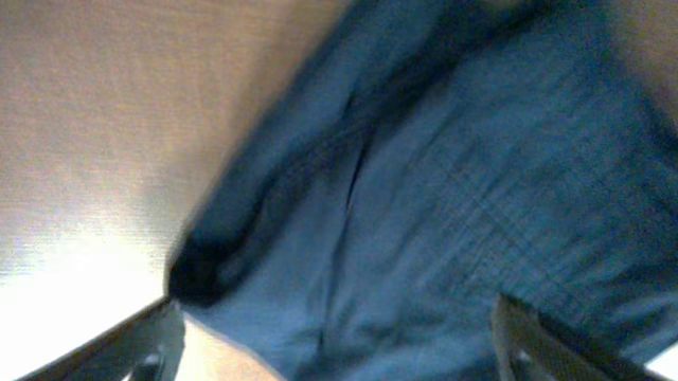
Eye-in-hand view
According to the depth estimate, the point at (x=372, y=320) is 216 mm from the camera.
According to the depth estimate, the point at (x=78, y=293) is 200 mm from the camera.
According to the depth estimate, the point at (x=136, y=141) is 179 mm from the camera.
